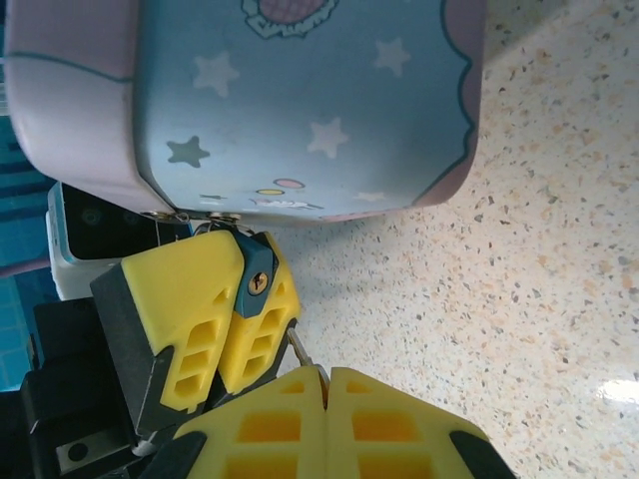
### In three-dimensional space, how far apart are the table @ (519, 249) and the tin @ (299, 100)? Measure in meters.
~0.119 m

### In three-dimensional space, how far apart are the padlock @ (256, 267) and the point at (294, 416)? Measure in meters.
~0.061 m

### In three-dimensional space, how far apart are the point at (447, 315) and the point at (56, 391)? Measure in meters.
~0.166 m

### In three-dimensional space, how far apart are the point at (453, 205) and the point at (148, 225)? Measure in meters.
~0.147 m

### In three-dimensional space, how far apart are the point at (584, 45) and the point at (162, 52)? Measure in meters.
~0.118 m

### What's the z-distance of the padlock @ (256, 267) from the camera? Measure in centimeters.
~12.5 cm

